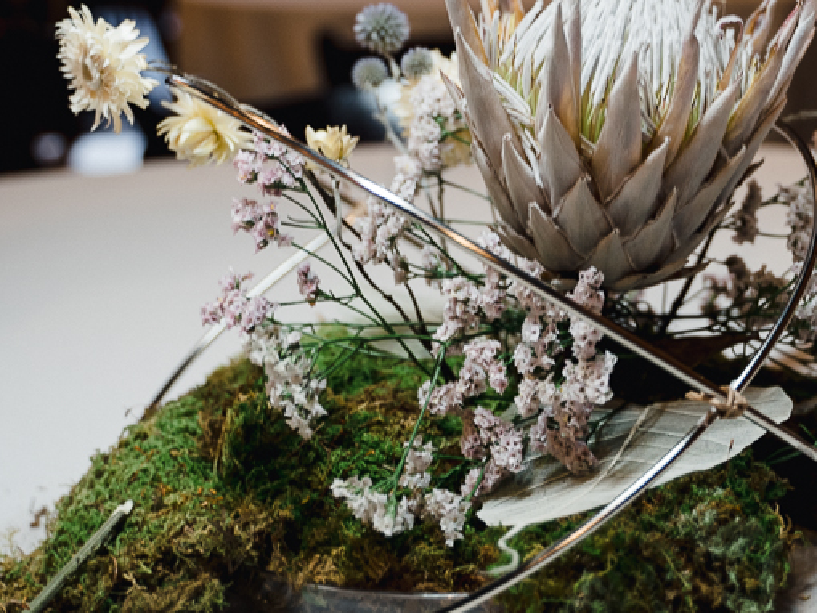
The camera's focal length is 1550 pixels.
[request] Find the distance between the moss clump and the camera.
[reply] Maybe 62.8 cm.
[request] Compute the depth of the silver metal hoop at (575,308) in camera coordinates.
[reply] Its depth is about 56.5 cm.
[request] Please give distance of the silver metal hoop at (575,308) from the white protea bloom at (617,109).
[reply] Estimated: 7.8 cm.
[request] What distance separates the moss clump at (302,531) from the point at (501,121)?
[reply] About 18.7 cm.
[request] Check: the white protea bloom at (617,109) nearer than 80 cm to camera?
[reply] Yep
